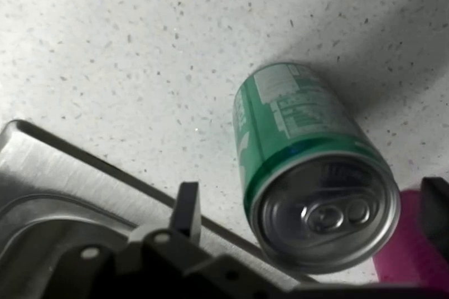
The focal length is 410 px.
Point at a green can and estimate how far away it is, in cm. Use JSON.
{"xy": [322, 194], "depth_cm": 14.1}
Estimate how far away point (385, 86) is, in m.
0.233
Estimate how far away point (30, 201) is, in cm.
26.4
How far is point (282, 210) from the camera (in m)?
0.143
